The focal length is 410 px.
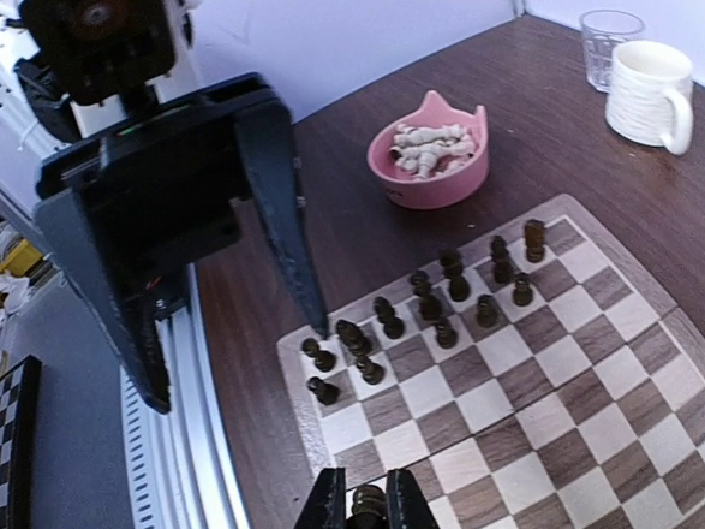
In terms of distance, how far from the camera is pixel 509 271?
29.2 centimetres

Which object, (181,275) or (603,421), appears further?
(181,275)

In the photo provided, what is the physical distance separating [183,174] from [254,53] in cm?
54.4

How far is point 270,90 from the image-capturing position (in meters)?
0.142

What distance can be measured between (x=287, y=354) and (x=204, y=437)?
0.380 ft

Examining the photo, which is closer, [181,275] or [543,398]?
[543,398]

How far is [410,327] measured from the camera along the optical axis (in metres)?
0.302

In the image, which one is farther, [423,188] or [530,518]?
[423,188]

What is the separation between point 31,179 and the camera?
535mm

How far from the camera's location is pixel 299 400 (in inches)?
11.63

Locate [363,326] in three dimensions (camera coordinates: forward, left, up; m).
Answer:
(0.318, -0.008, -0.049)

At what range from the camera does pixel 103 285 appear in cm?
10.7

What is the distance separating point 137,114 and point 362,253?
11.16 inches

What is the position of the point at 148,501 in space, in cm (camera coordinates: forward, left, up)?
(30.2, 19.1, -22.0)

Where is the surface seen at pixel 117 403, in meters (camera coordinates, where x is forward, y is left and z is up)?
(0.391, 0.268, -0.156)

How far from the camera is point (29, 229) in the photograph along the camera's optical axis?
1.885 feet

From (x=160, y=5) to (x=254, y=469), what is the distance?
0.318m

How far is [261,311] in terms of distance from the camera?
0.399 m

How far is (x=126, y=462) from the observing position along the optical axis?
338 millimetres

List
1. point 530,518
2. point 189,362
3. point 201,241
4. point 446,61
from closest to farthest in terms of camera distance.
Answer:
point 201,241 → point 530,518 → point 189,362 → point 446,61

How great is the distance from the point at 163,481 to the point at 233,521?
0.087m

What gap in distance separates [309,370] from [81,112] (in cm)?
24.3

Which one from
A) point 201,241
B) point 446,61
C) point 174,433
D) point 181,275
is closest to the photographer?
point 201,241
